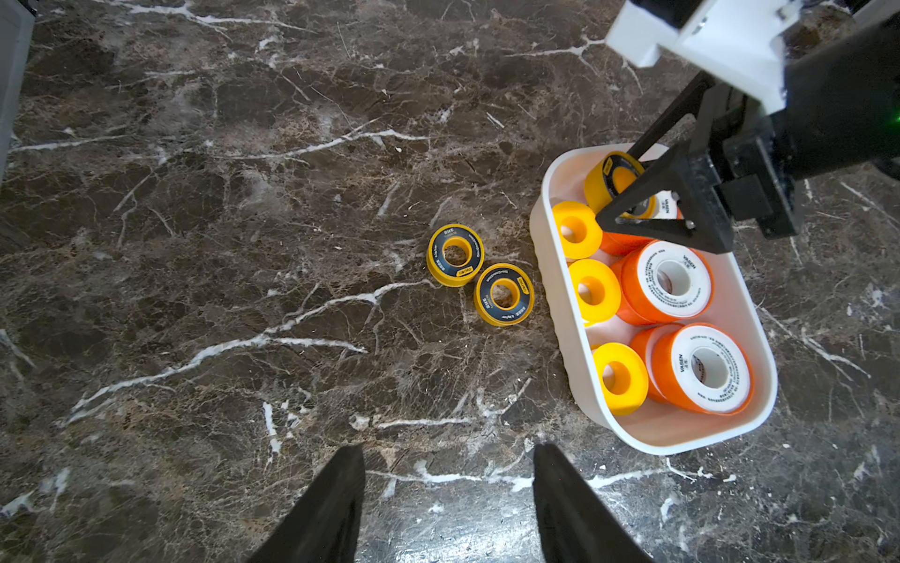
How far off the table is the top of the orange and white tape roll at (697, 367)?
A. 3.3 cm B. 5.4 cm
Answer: B
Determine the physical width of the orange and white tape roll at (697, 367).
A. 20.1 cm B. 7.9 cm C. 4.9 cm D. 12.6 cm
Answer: B
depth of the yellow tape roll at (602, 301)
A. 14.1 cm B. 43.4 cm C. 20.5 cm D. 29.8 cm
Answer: D
